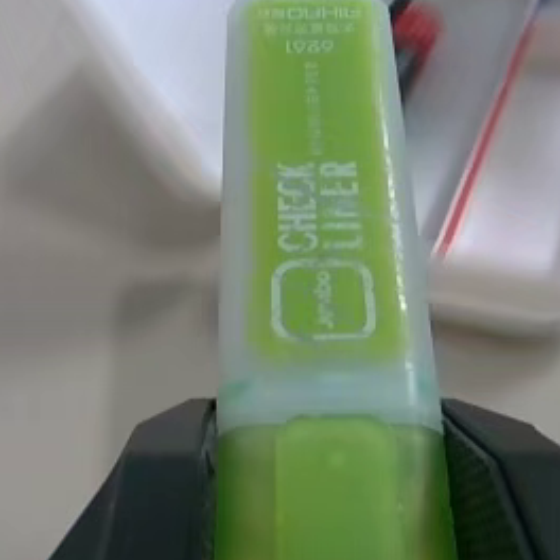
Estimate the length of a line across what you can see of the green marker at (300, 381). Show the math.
Real size ≈ 2.2 cm
Endpoints: (223, 381), (433, 381)
Size in pixels = 433 - 223 = 210 px
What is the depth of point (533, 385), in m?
0.180
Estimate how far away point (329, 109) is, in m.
0.112
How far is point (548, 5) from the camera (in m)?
0.298
